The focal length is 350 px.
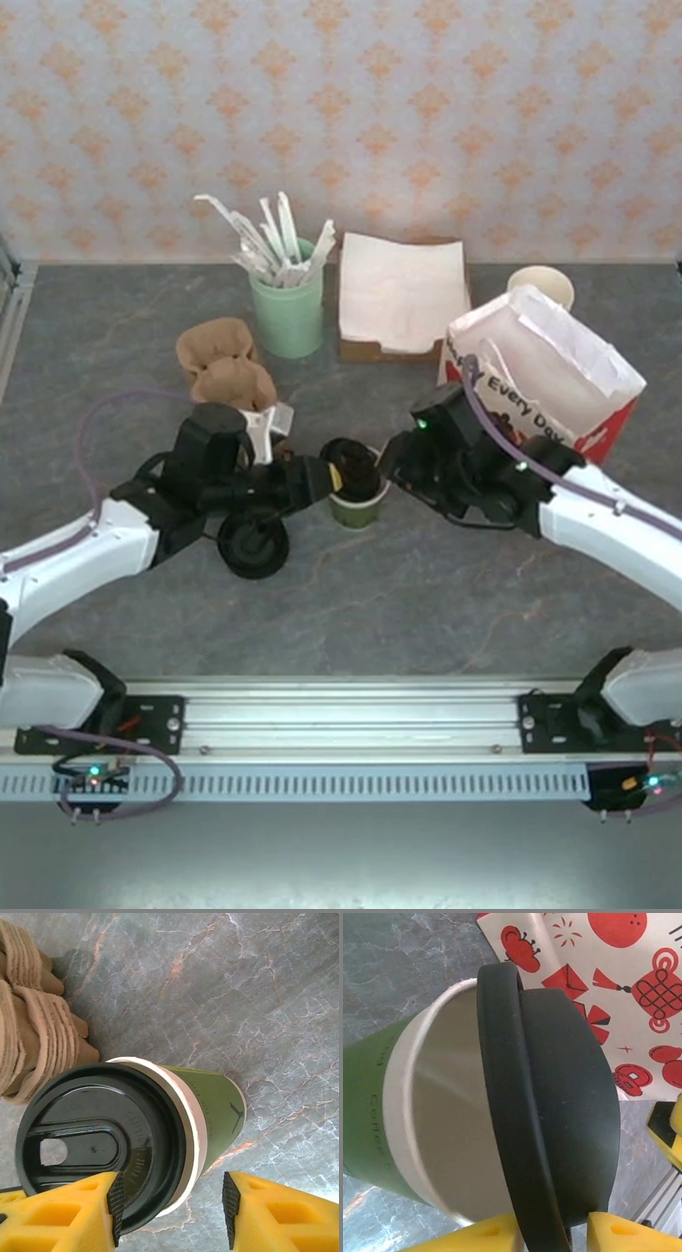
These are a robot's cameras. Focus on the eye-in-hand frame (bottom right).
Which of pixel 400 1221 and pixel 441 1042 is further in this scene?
pixel 400 1221

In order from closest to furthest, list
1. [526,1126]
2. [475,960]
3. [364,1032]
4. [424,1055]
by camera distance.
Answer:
[526,1126] → [424,1055] → [364,1032] → [475,960]

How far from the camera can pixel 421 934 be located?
23.5 cm

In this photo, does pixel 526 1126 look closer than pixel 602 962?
Yes

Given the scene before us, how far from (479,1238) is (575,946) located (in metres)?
0.217

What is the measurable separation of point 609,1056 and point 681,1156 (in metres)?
0.158

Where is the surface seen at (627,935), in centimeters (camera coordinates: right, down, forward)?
(7.3, -9.3, 21.8)

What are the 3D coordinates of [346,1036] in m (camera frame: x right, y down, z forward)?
(-0.087, -0.024, 0.195)

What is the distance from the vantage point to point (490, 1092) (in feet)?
0.220

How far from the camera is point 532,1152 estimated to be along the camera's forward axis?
0.216 ft

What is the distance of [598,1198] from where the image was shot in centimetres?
8.2

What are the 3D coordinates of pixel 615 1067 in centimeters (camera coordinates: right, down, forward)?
(9.4, -1.4, 31.1)

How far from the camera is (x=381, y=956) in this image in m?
0.213

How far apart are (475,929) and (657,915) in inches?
5.28

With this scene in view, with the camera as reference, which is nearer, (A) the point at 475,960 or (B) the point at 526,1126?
(B) the point at 526,1126

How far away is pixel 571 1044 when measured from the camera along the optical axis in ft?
0.274

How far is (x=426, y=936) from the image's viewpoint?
238 mm

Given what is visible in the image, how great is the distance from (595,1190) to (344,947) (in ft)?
0.612

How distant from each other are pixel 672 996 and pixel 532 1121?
20.3 cm

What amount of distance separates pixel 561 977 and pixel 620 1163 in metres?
0.285

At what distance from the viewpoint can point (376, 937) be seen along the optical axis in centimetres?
21.2

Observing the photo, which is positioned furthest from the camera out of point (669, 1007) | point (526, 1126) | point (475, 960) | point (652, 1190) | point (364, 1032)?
point (652, 1190)

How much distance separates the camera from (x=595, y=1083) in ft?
0.275
